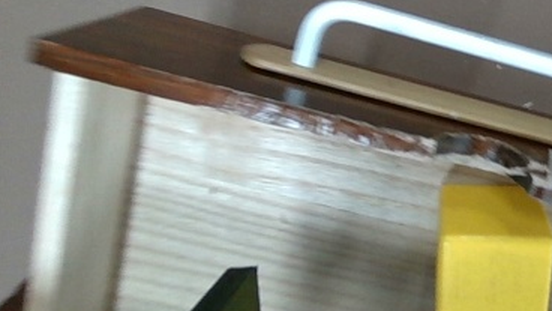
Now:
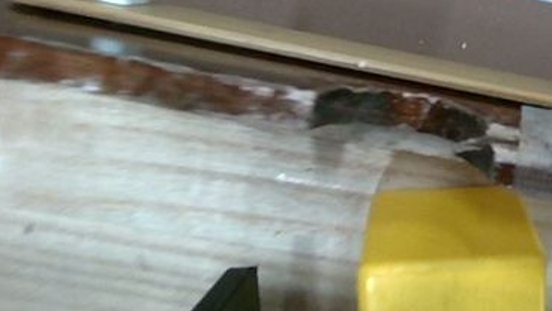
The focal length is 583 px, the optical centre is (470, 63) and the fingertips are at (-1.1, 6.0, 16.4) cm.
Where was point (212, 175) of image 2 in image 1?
[335, 165]
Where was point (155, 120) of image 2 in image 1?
[305, 131]
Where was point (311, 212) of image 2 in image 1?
[397, 194]
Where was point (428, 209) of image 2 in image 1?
[479, 200]
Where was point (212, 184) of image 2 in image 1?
[334, 171]
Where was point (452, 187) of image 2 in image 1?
[492, 184]
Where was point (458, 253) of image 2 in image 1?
[501, 232]
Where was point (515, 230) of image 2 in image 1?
[535, 218]
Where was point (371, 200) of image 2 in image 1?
[438, 189]
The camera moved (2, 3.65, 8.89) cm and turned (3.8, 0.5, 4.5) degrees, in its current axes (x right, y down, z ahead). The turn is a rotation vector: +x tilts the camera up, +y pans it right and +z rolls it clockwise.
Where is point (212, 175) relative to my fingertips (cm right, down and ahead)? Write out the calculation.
Same point in image 1: (335, 165)
Lens distortion: small
Corrected for the turn = (335, 165) rotated by (-3.8, -0.5, -4.5) degrees = (338, 216)
Disparity in x = 338 − 212 = 126 px
Pixels from centre = 338 − 470 = -132 px
Depth = (focal length × move right − pixels from centre × move ahead) ÷ disparity = (583 × 2 − (-132) × 8.89) ÷ 126 = (1166 − (-1173.48)) ÷ 126 = 2339.48 ÷ 126 = 18.6 cm
Right of the camera = (x − centre x) × depth ÷ focal length = (212 − 470) × 18.6 ÷ 583 = -8.2 cm
Down from the camera = (y − centre y) × depth ÷ focal length = (175 − 63) × 18.6 ÷ 583 = 3.6 cm
From the fingertips = (right, down, depth) − fingertips = (-8.2, 3.6, 18.6) − (-1.1, 6.0, 16.4) = (-7.1, -2.4, 2.2) cm
Between the fingers? no
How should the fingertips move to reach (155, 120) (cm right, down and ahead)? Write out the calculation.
Same point in image 1: (305, 131)
Lens distortion: small
Corrected for the turn = (305, 131) rotated by (-3.8, -0.5, -4.5) degrees = (305, 184)
Disparity in x = 305 − 155 = 150 px
Pixels from centre = 305 − 470 = -165 px
Depth = (focal length × move right − pixels from centre × move ahead) ÷ disparity = (583 × 2 − (-165) × 8.89) ÷ 150 = (1166 − (-1466.85)) ÷ 150 = 2632.85 ÷ 150 = 17.6 cm
Right of the camera = (x − centre x) × depth ÷ focal length = (155 − 470) × 17.6 ÷ 583 = -9.5 cm
Down from the camera = (y − centre y) × depth ÷ focal length = (120 − 63) × 17.6 ÷ 583 = 1.7 cm
From the fingertips = (right, down, depth) − fingertips = (-9.5, 1.7, 17.6) − (-1.1, 6.0, 16.4) = (-8.4, -4.3, 1.2) cm
Between the fingers? no
